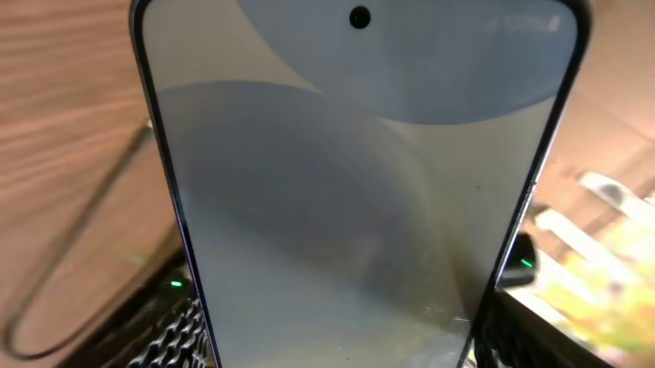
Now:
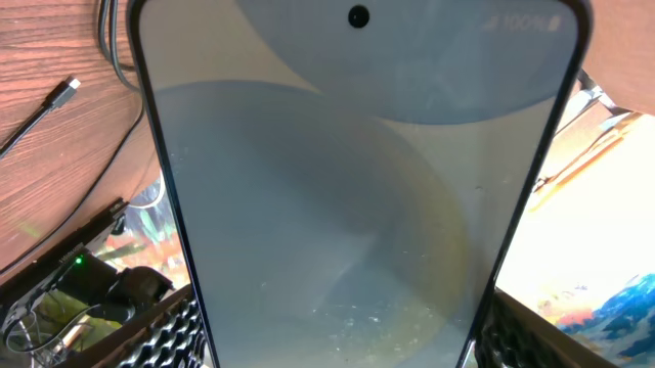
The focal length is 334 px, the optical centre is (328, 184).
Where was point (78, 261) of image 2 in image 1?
[176, 284]
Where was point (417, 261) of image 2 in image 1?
moved
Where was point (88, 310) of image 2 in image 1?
hidden
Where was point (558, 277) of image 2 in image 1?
out of view
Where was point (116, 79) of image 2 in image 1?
hidden
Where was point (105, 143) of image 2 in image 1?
hidden
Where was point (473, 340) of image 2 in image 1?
moved
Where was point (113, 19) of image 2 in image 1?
hidden
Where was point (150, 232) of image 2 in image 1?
hidden
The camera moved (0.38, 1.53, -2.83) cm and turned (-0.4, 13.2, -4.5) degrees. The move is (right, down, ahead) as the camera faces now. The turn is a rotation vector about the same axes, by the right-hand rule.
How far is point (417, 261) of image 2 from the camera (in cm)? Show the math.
Same point in image 1: it moved, so can't triangulate
Depth ≈ 8.0 cm
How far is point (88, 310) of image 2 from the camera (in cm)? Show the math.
Same point in image 1: hidden, so can't triangulate
Depth ≈ 48.2 cm
